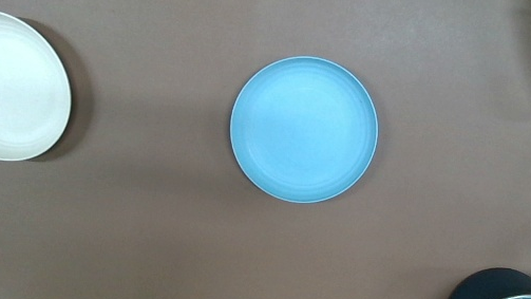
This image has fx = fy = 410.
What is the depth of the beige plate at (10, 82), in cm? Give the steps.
True span ≈ 19.1 cm
Edge pixels: (16, 18), (16, 161)
Span in pixels = 161 − 18 = 143 px
Distance = focal length × true span / span in pixels = 410 × 19.1 / 143 = 54.8 cm
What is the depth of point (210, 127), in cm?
57.9
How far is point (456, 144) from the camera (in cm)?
57.4
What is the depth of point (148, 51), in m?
0.55
